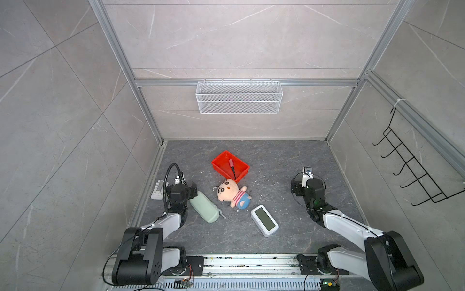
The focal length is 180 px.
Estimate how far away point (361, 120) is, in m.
0.97
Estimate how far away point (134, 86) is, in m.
0.93
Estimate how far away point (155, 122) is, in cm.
115.1
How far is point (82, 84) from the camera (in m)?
0.64
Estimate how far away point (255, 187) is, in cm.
99.5
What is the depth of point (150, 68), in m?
0.89
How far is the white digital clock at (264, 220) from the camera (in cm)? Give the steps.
Actual size ~ 15.1 cm
Endpoints: (254, 206), (273, 234)
Apparent size = sqrt((273 - 254)**2 + (234 - 206)**2) = 34 px
Depth = focal length * actual size / apparent size = 180 * 15.1 / 34 = 79.9 cm
